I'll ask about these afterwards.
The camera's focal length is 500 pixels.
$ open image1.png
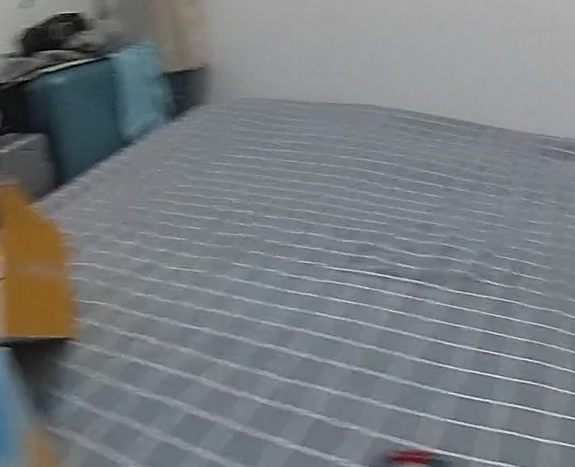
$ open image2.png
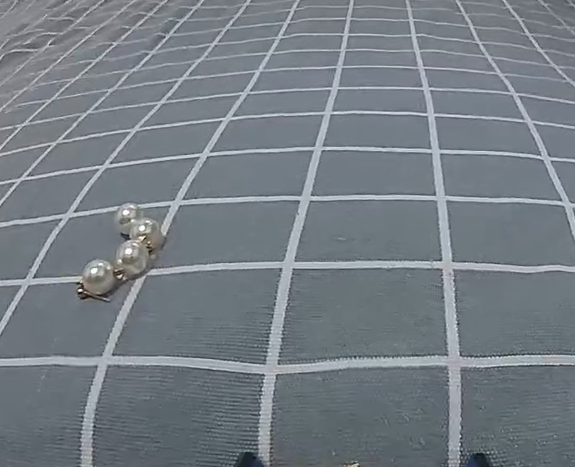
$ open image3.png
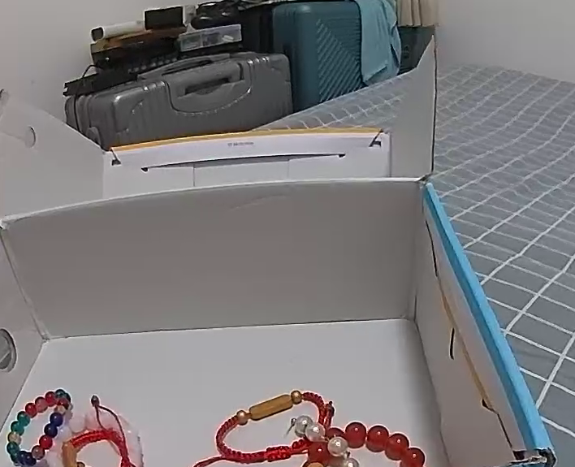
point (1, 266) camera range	35.6 cm
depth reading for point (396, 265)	36.4 cm
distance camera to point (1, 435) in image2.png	12.0 cm
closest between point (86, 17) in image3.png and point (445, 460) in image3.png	point (445, 460) in image3.png
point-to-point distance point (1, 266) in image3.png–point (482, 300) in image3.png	34.9 cm
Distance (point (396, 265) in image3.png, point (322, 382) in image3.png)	10.2 cm
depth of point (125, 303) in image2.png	15.3 cm
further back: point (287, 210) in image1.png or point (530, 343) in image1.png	point (287, 210) in image1.png
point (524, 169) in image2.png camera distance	19.2 cm
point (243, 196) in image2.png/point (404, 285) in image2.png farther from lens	point (243, 196) in image2.png
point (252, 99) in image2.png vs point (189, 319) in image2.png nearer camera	point (189, 319) in image2.png
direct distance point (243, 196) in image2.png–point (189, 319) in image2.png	6.1 cm
